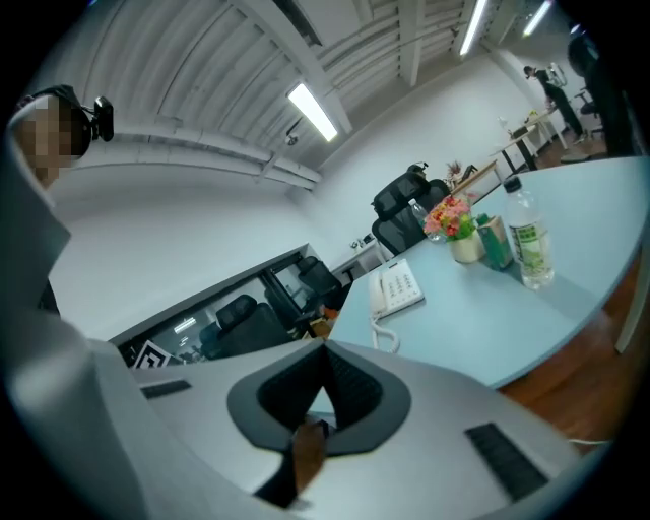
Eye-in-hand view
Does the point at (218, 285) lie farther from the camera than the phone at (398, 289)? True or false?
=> True.
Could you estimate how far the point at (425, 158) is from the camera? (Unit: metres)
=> About 2.24 m from the camera.
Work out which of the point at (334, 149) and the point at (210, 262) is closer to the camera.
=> Closer: the point at (210, 262)
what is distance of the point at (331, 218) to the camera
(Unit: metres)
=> Roughly 3.26 m from the viewpoint.
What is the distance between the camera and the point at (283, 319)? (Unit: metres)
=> Maybe 2.11 m.
